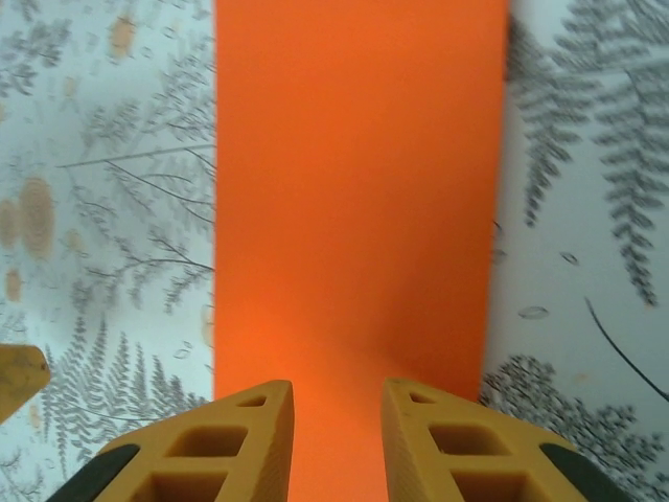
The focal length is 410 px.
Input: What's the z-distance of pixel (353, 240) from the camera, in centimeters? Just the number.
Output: 11.8
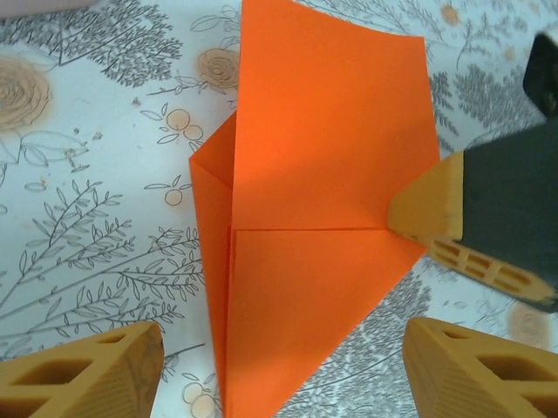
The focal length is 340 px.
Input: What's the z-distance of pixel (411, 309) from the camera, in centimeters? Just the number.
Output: 19.6
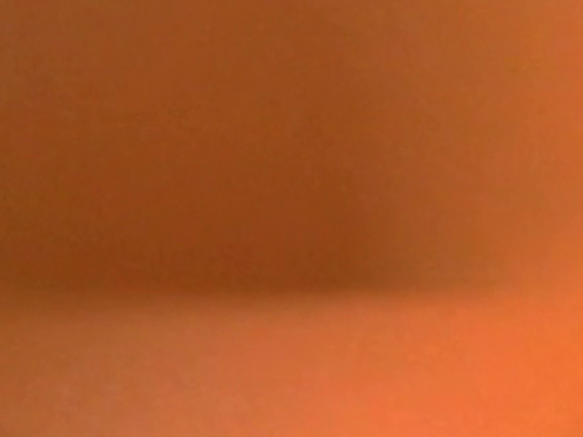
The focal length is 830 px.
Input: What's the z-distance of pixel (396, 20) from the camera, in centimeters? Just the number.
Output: 9.9
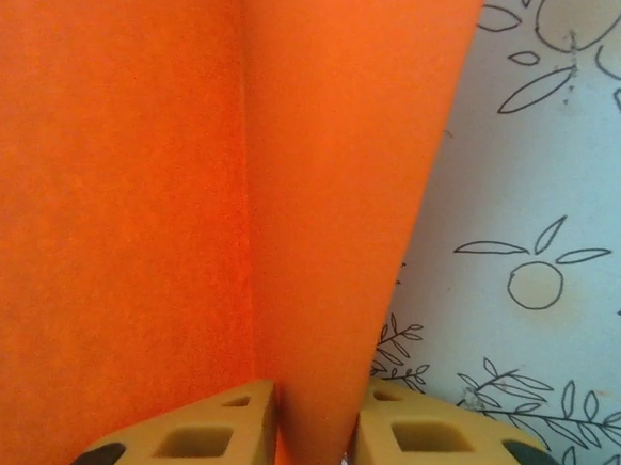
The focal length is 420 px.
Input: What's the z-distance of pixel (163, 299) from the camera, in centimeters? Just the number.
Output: 8.7
